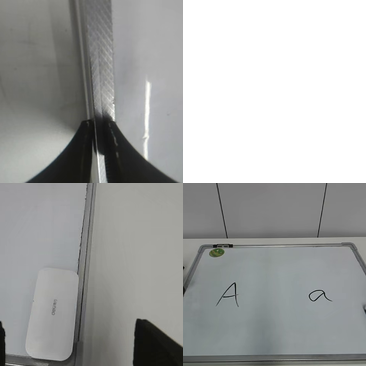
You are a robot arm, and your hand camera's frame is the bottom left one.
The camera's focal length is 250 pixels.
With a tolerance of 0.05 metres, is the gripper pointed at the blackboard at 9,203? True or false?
false

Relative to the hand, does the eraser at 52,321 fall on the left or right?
left

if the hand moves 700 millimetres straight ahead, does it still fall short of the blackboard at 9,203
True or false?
false

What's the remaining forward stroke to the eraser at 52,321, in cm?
18.0 centimetres

